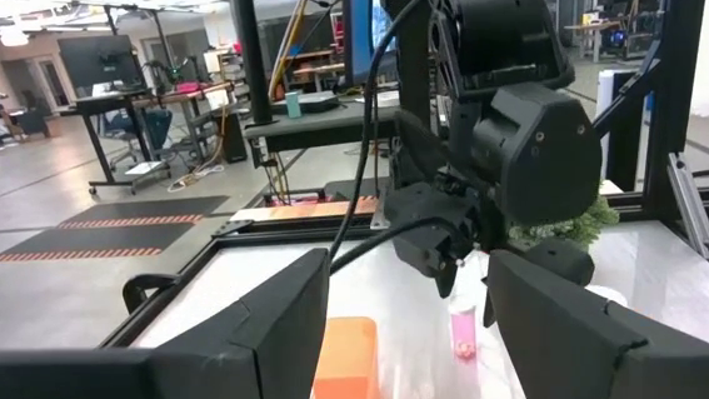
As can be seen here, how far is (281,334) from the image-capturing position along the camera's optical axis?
6.9 centimetres

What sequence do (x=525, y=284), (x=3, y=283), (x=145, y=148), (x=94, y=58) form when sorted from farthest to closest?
(x=145, y=148)
(x=94, y=58)
(x=3, y=283)
(x=525, y=284)

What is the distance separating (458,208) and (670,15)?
43.8cm

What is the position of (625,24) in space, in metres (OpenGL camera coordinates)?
(3.109, 2.005, -4.427)

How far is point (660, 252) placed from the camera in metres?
0.508

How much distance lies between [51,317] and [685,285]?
103.13 inches

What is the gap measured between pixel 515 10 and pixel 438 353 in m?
0.327

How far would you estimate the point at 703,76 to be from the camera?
3.343 metres

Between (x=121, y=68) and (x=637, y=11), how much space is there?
5.404m

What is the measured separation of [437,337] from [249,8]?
79.2 cm

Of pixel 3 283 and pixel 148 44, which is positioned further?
pixel 148 44

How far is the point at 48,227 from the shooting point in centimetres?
338.5

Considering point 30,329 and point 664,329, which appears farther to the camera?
point 30,329

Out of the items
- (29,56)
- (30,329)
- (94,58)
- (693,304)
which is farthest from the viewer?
(29,56)

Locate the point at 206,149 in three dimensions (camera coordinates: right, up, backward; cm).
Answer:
(-156.1, 53.2, -436.6)

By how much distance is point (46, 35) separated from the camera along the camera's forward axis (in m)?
4.634

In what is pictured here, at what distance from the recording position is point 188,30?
4.539m

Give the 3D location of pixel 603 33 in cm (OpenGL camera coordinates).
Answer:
(288.5, 192.8, -449.9)

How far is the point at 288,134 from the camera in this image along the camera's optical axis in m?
0.965

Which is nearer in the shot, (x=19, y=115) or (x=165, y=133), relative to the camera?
(x=165, y=133)

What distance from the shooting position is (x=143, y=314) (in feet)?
1.828

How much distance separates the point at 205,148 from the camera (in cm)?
436.6

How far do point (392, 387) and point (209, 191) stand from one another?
3.488 metres
